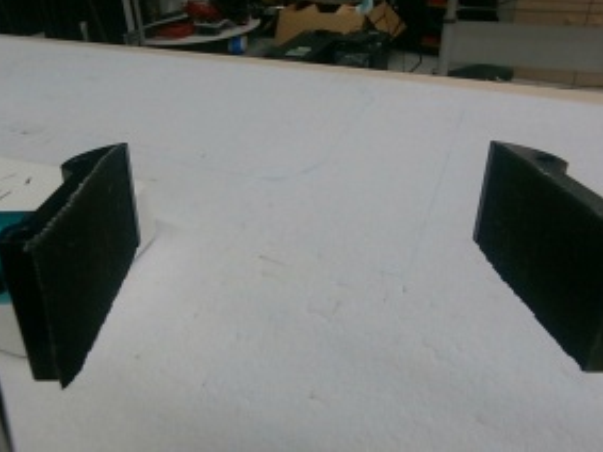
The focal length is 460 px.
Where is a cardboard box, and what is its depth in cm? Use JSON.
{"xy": [310, 15], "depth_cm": 256.0}
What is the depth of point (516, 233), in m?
0.099
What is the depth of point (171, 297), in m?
0.199
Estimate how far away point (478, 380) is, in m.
0.159
